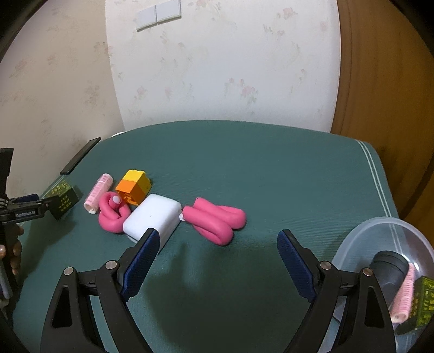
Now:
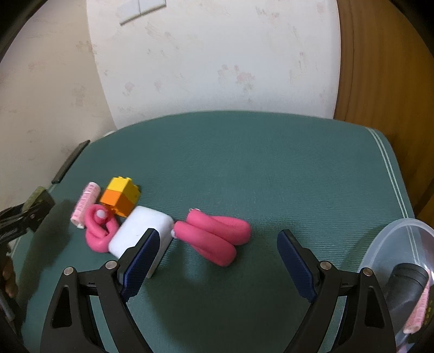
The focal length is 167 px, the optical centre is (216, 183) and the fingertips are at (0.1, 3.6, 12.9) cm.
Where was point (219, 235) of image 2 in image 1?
[220, 218]
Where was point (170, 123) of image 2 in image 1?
[180, 128]
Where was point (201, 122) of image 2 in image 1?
[208, 129]
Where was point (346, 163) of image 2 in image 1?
[335, 170]
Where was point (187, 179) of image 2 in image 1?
[194, 175]
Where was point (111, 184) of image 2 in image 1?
[126, 175]
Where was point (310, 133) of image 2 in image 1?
[304, 143]
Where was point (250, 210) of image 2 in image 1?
[247, 203]
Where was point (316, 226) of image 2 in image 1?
[304, 219]
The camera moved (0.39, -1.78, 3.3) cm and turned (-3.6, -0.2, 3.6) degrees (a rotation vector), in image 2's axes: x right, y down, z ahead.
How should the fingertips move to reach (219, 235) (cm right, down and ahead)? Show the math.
Same point in image 1: (220, 218)
Lens distortion: small
With the camera's turn undone = (220, 218) rotated by (3.6, 0.2, -3.6) degrees = (222, 207)
Shift in y = 207 − 235 = -28 px
Pixels from centre = 207 − 183 = 24 px
Depth = (focal length × move down − pixels from centre × move ahead) ÷ shift = (167 × (-1.78) − 24 × 3.3) ÷ (-28) = (-297.26 − 79.2) ÷ (-28) = -376.46 ÷ (-28) = 13.4 cm
Right of the camera = (x − centre x) × depth ÷ focal length = (219 − 216) × 13.4 ÷ 167 = 0.2 cm
Down from the camera = (y − centre y) × depth ÷ focal length = (235 − 183) × 13.4 ÷ 167 = 4.2 cm
From the fingertips = (right, down, depth) − fingertips = (0.2, 4.2, 13.4) − (0.1, 3.6, 12.9) = (0.1, 0.6, 0.5) cm
Would closing now pinch that exact spot? yes
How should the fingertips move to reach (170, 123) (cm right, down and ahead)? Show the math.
Same point in image 1: (180, 128)
Lens distortion: small
With the camera's turn undone = (180, 128) rotated by (3.6, 0.2, -3.6) degrees = (176, 119)
Shift in x = 176 − 170 = 6 px, too small to triangulate
Depth by eye ≈ 27.6 cm
Right of the camera ≈ -8.3 cm
Down from the camera ≈ -10.6 cm
From the fingertips = (right, down, depth) − fingertips = (-8.3, -10.6, 27.6) − (0.1, 3.6, 12.9) = (-8.4, -14.2, 14.7) cm
Would closing now pinch that exact spot? no
